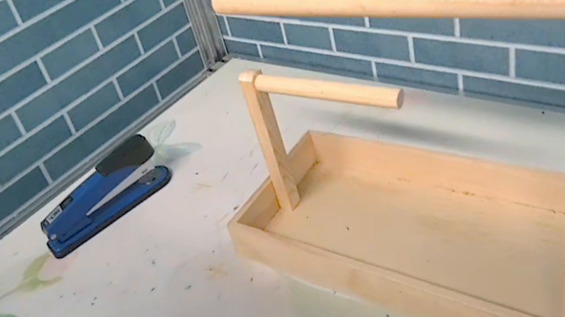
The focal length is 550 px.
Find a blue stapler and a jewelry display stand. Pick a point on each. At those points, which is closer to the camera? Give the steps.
Blue stapler: pixel (124, 179), depth ≈ 63.7 cm
Jewelry display stand: pixel (485, 247), depth ≈ 47.0 cm
Compare the depths: 47.0 < 63.7
Closer: jewelry display stand
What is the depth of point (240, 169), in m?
0.65
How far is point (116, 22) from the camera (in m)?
0.83
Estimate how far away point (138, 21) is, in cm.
85.7
